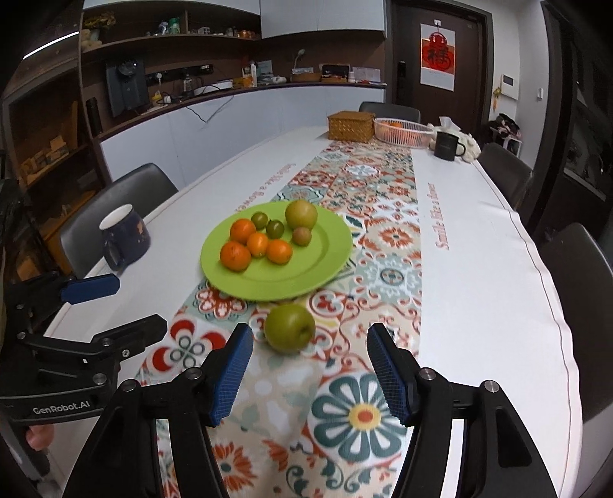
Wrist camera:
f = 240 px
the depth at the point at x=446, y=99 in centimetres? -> Approx. 151.0 cm
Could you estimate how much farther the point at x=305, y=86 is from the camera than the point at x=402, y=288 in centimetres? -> Approx. 124.9 cm
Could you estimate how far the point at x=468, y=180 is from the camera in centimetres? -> Approx. 56.0 cm
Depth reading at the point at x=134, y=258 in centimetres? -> Approx. 33.9 cm
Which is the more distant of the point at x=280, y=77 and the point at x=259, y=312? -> The point at x=280, y=77
